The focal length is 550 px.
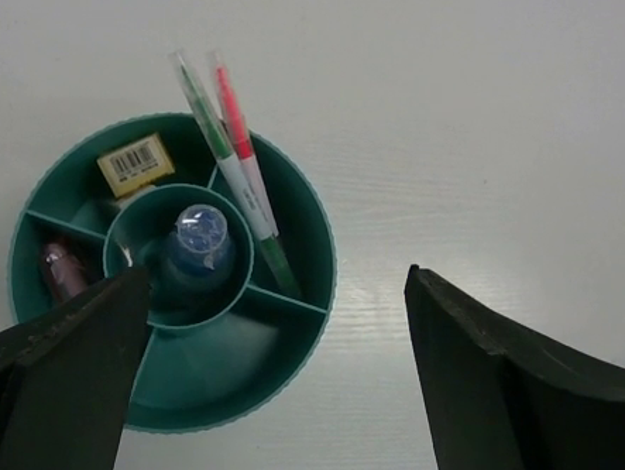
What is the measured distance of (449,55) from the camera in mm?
424

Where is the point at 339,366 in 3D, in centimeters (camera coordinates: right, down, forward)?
(1.7, 8.3, 35.5)

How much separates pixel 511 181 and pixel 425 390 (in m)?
0.31

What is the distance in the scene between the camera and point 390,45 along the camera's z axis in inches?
16.32

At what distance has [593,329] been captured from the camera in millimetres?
399

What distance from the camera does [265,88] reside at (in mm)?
386

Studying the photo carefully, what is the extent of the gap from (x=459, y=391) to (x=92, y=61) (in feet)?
1.13

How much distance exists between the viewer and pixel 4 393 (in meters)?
0.08

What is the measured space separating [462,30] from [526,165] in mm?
119

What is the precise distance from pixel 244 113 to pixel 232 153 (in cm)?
12.0

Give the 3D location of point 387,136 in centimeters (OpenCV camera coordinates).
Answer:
(5.4, -7.1, 39.8)

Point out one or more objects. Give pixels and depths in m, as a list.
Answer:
- thin green pen (208,133): 0.261 m
- thin pink pen (239,139): 0.273 m
- barcode label (136,164): 0.281 m
- dark-teal cup (202,366): 0.320 m
- blue-capped tube (196,243): 0.200 m

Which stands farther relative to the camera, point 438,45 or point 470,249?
point 438,45

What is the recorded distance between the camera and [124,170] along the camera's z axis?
28.0cm

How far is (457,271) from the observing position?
38.7 cm

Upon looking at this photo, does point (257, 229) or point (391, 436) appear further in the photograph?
point (391, 436)

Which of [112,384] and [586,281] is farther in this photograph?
[586,281]

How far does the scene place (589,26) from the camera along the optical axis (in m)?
0.46
